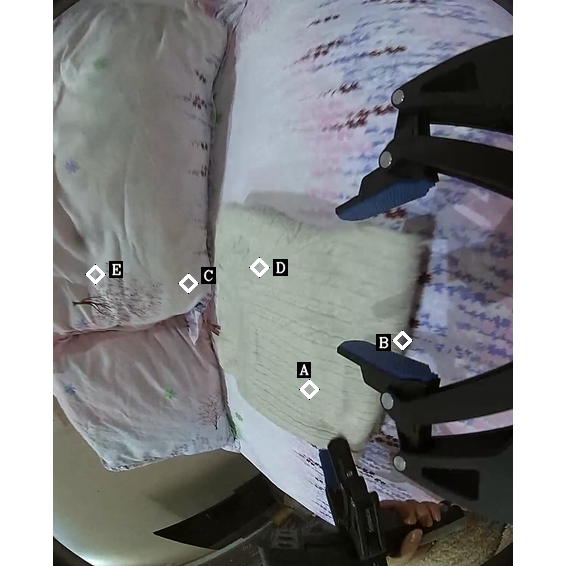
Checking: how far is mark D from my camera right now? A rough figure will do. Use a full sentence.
Measured from the camera, mark D is 20 cm away.
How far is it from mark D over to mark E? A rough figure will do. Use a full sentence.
Going straight from mark D to mark E covers 23 cm.
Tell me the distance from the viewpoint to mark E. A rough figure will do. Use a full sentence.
The z-distance from the camera to mark E is 23 cm.
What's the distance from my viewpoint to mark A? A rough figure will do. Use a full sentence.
Looking through the camera, mark A is about 18 cm away.
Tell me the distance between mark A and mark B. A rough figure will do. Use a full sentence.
From mark A to mark B it is 9 cm.
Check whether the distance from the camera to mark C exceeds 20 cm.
Yep
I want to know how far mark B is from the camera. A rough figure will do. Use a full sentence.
Looking through the camera, mark B is about 14 cm away.
